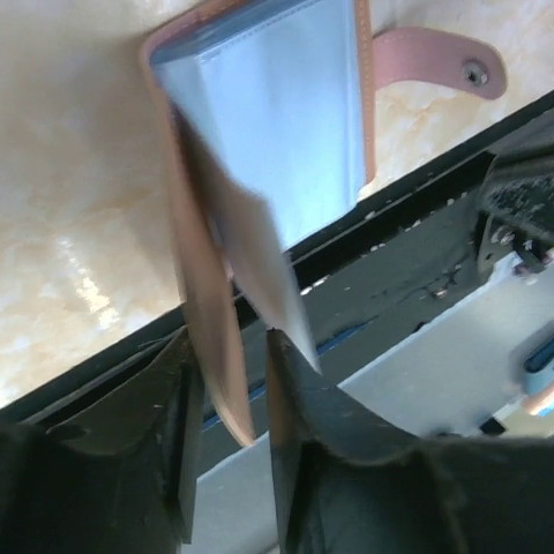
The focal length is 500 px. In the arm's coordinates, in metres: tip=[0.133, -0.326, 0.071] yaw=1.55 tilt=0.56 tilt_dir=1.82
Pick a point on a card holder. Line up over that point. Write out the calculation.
Card holder: at (272, 68)
Where the gripper would land: (148, 236)
Offset right in the image ~ 0.042 m
Offset up in the image ~ 0.059 m
Image right, in the arm's axes = (cos(yaw), sin(yaw)) = (cos(1.55), sin(1.55)) = (0.021, 1.000)
Image up, in the arm's axes = (-sin(yaw), cos(yaw)) = (-1.000, 0.021)
Move = offset right * image right + offset up * image up = 0.042 * (0.021, 1.000) + 0.059 * (-1.000, 0.021) = (-0.058, 0.043) m
Target = tip + move = (0.133, -0.326) + (-0.058, 0.043) = (0.075, -0.283) m
Distance to move = sqrt((-0.058)**2 + 0.043**2) = 0.072 m
Lined up before moving (within 0.02 m)? 0.072 >= 0.02, so no
